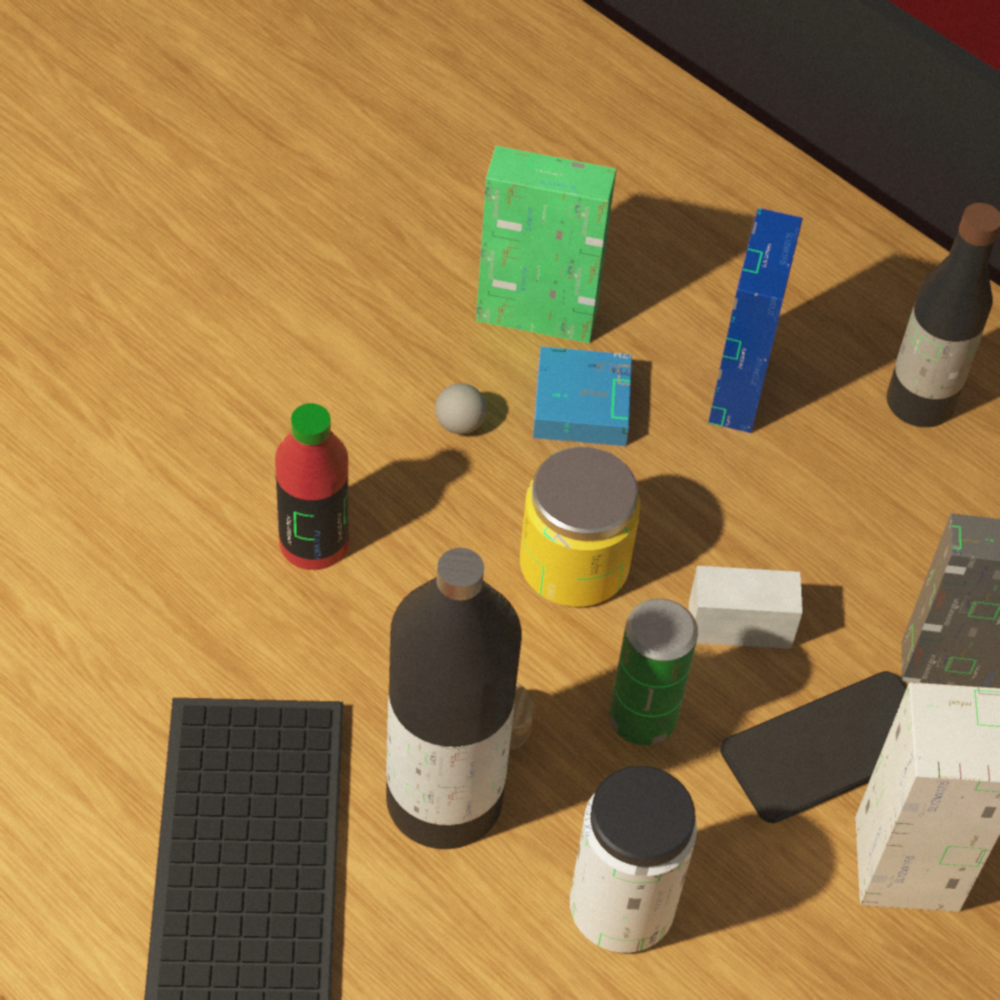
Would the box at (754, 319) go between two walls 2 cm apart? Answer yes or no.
No

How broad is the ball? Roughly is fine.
4 cm

